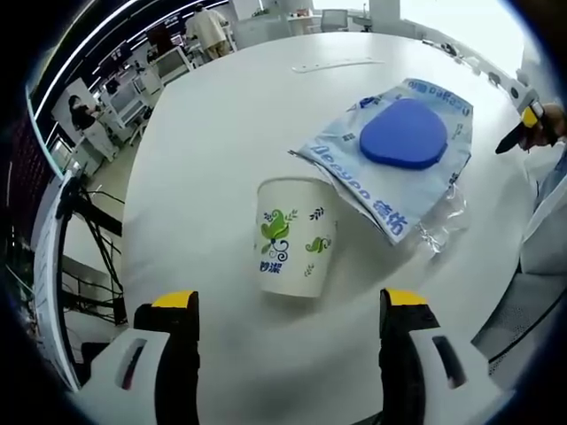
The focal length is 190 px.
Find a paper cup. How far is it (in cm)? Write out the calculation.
Pixel: (295, 235)
Edges: (292, 296), (298, 177)
Span in the image = sqrt((298 - 292)^2 + (296 - 177)^2) = 119 px
Real span ≈ 8.0 cm
Distance from the camera = focal length * real span / span in the image = 190 * 8.0 / 119 = 12.8 cm
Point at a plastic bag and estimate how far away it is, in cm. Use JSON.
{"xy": [381, 188], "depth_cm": 12.0}
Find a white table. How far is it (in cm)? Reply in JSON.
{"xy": [204, 133], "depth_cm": 29.3}
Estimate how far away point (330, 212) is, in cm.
12.9
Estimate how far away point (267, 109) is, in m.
0.29
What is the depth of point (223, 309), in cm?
15.6
